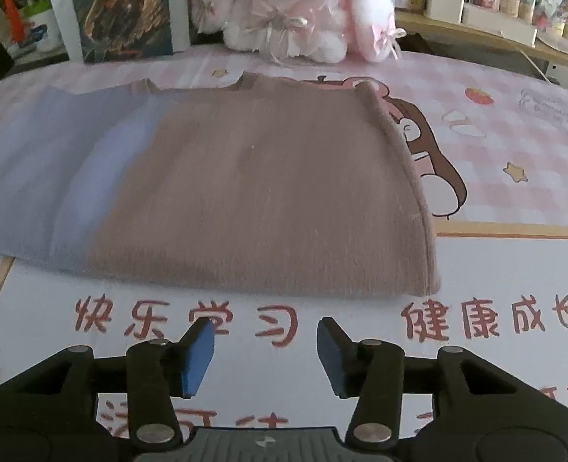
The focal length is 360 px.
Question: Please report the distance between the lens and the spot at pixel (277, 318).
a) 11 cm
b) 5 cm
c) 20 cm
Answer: c

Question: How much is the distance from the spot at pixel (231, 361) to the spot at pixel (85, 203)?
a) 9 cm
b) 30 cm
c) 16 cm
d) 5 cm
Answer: c

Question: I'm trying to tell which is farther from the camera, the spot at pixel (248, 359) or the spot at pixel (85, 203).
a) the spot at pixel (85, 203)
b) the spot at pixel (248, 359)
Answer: a

